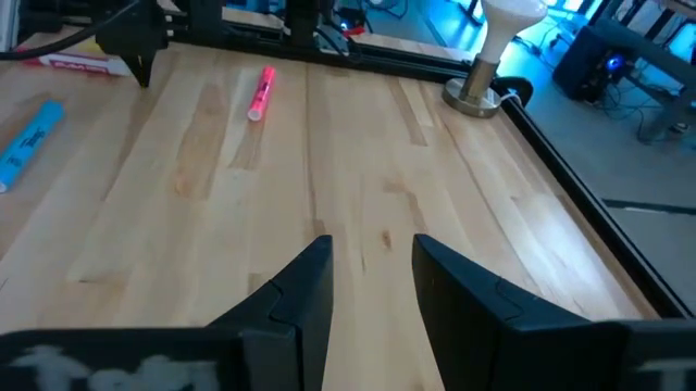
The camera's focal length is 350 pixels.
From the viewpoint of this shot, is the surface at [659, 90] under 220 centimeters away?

No

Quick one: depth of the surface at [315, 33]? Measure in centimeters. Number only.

59.1

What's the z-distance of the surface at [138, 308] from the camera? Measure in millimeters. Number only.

252

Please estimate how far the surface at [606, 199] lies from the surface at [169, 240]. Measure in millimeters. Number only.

2480

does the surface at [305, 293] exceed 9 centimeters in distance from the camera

No

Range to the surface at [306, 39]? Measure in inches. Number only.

22.7

